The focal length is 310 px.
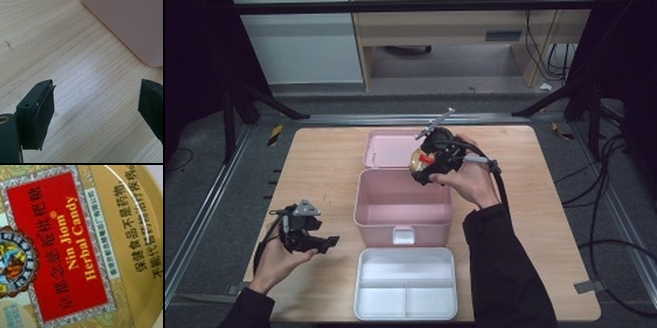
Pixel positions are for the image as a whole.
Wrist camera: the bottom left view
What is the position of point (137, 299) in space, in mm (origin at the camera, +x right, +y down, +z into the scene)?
(14, 13, 87)

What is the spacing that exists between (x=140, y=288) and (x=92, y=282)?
1.2cm

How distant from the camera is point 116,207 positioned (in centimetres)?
8.4

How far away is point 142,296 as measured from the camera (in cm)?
8.7

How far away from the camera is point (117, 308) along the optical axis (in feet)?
0.280

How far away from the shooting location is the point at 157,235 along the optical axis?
0.286 feet

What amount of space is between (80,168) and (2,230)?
25 mm

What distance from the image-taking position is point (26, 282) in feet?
0.259

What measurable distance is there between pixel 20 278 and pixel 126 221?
0.031 meters

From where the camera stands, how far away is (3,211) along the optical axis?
0.076m

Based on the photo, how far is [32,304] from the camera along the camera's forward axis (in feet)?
0.261

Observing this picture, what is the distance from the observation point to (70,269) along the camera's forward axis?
8.2cm

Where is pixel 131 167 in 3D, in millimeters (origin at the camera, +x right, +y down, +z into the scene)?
(13, -21, 84)

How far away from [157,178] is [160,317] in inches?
5.36
